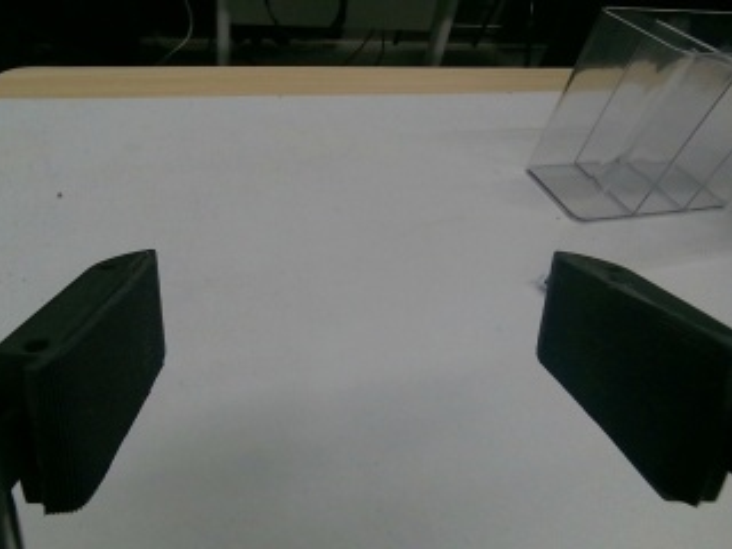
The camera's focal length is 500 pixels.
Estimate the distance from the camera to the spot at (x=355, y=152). about 12.5 in
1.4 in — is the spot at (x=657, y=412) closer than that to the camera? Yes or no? no
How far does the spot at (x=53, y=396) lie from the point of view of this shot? about 2.4 in
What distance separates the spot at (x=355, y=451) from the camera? about 6.9 in
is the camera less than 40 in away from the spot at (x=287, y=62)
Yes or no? no
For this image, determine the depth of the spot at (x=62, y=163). about 10.1 in
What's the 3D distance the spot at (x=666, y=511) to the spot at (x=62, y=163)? about 12.5 in
